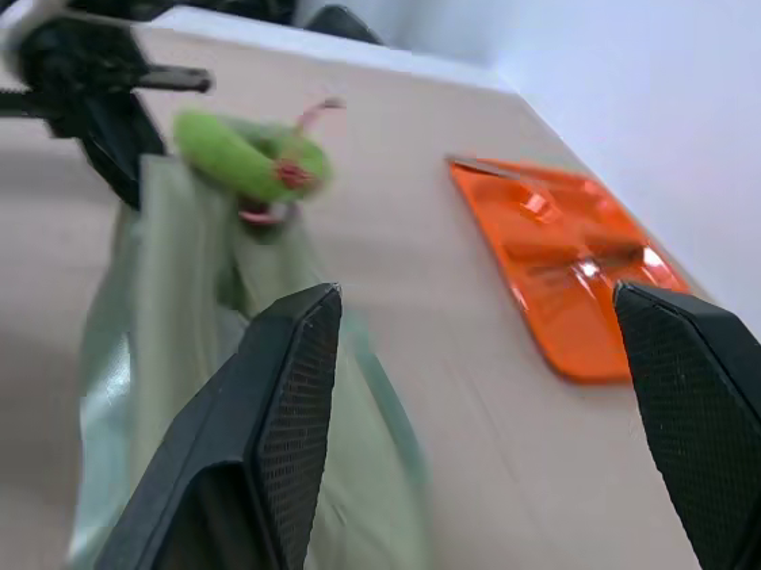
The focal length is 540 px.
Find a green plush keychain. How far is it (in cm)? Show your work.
Location: (268, 164)
Edge pixels: (258, 124), (267, 224)
Span in the image = √((267 − 258)² + (224 − 124)²) = 100 px
Real span ≈ 5.0 cm
Depth = focal length × real span ÷ span in the image = 540 × 5.0 ÷ 100 = 27.0 cm
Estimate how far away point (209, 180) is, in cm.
24.9
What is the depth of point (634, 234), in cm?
64.7
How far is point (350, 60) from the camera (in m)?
0.840
